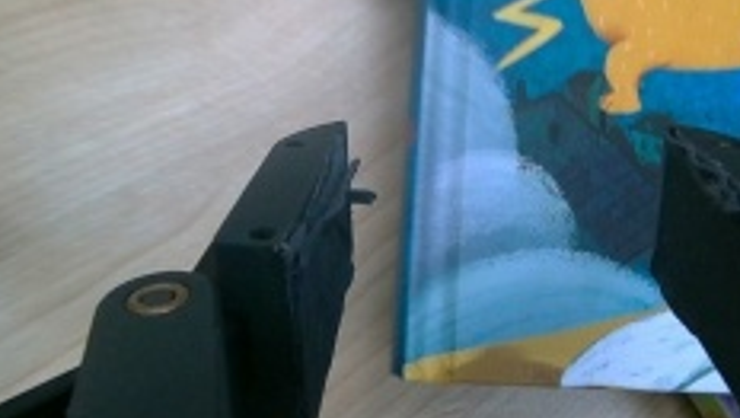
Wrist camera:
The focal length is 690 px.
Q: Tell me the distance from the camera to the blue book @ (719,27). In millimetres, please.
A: 164 mm.
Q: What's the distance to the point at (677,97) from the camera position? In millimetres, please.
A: 158 mm.
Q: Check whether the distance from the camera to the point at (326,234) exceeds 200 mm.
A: No.
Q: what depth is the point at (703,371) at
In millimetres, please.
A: 148 mm.
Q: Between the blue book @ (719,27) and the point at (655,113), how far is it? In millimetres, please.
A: 32 mm.
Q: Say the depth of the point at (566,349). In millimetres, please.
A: 142 mm.
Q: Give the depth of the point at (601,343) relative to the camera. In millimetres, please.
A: 143 mm.
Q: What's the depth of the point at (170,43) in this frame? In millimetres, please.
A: 163 mm.
